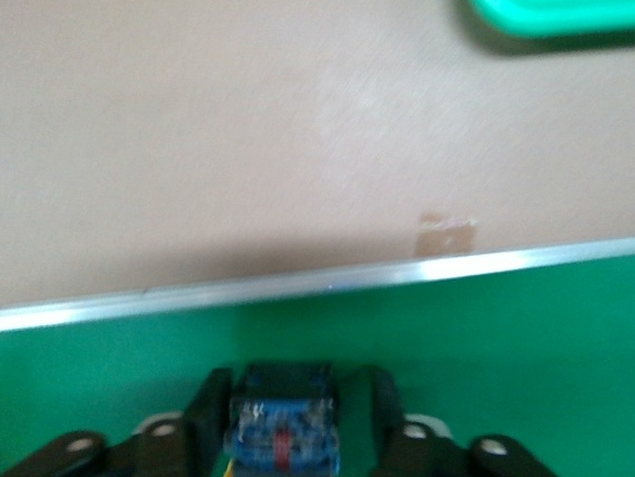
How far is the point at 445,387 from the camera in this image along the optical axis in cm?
15.6

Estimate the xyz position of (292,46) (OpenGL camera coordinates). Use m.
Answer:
(-0.012, 0.096, -0.215)

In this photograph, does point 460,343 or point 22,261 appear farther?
point 22,261

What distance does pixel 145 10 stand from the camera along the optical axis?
0.716 feet

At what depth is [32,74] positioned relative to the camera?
0.742ft

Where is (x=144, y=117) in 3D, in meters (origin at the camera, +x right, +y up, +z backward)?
(-0.089, 0.062, -0.225)

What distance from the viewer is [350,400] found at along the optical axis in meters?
0.158

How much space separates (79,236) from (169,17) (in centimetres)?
12.3

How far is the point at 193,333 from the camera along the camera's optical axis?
15.9cm

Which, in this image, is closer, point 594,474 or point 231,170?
point 594,474

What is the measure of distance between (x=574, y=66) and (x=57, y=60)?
26.1 centimetres

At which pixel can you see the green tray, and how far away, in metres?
(576, 0), 0.195 metres

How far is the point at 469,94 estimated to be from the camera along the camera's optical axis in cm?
21.2

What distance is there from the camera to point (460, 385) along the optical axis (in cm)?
15.6

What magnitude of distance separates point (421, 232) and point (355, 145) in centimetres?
5.6

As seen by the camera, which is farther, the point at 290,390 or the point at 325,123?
the point at 325,123

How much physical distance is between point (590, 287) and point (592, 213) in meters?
0.085

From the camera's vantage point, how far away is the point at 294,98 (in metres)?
0.218
